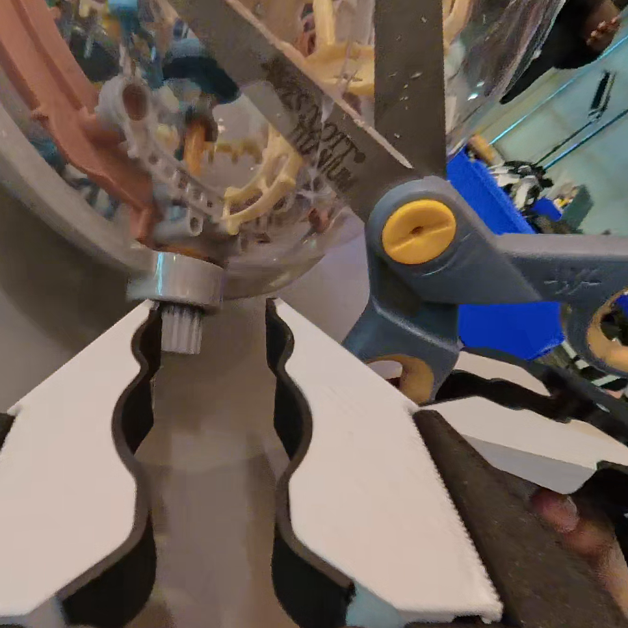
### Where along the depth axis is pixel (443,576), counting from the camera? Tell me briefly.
Close to 7 centimeters.

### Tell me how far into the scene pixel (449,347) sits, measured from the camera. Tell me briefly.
Roughly 16 centimeters from the viewpoint.

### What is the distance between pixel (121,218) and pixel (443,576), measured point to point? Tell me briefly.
About 11 centimeters apart.

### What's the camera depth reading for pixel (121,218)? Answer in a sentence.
The camera is 13 centimeters from pixel (121,218).

